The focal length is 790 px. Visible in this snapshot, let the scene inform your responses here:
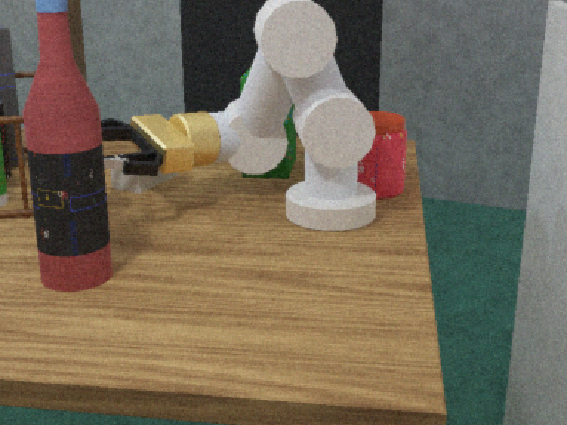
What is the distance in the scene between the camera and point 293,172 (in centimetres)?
121.0

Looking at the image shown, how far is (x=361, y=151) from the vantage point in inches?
37.59

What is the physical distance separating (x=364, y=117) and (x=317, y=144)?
0.211ft

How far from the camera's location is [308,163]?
98.9 cm

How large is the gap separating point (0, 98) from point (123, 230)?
366mm

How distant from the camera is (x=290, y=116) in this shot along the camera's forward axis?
3.856 feet

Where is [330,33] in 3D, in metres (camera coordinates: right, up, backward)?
(0.054, 0.205, -0.901)

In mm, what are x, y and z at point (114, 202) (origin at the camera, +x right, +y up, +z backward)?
(-233, 14, -1084)

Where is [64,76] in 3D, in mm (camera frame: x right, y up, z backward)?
(-214, 133, -764)

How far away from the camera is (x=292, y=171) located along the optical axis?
1.22 meters

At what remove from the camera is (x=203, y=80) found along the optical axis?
227.5cm

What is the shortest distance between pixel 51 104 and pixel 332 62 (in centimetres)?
34.6

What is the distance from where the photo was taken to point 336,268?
0.88 metres

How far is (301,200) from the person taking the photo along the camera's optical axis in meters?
0.99

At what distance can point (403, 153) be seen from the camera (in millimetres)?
1083
